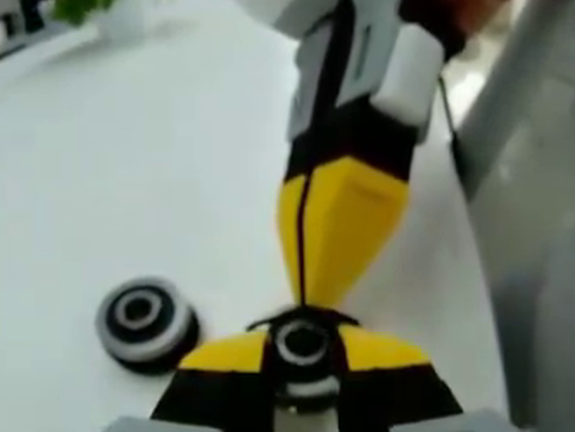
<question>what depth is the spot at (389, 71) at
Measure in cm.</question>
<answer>10.3</answer>
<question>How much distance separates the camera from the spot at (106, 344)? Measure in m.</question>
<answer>0.130</answer>
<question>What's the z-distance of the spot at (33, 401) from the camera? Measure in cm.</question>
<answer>12.1</answer>
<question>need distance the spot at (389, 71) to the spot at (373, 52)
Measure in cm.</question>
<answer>1.3</answer>
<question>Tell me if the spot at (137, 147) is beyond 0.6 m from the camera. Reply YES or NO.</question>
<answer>NO</answer>
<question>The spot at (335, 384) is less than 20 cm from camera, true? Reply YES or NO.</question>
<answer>YES</answer>
